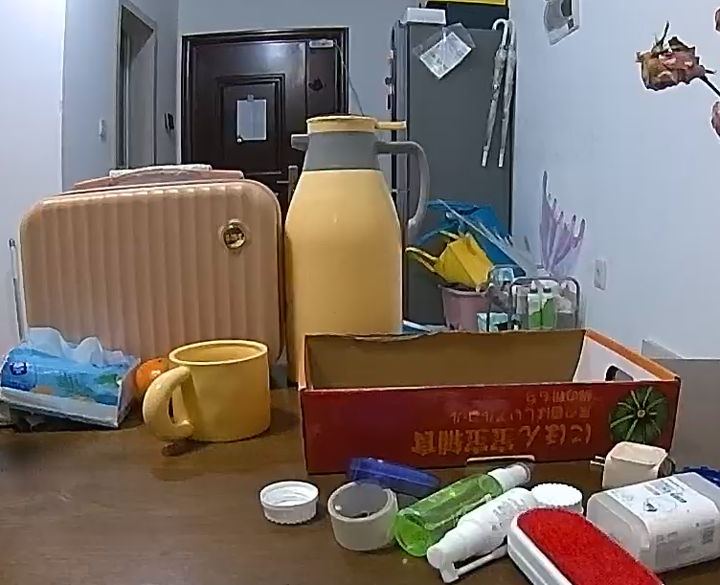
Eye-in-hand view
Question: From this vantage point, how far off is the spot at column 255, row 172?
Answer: The camera is 5.00 m from the spot at column 255, row 172.

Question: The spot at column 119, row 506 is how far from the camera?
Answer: 0.51 m or so.

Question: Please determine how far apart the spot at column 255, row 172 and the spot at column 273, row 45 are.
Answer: roughly 0.94 m

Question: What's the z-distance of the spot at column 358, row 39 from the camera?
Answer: Its depth is about 4.89 m.

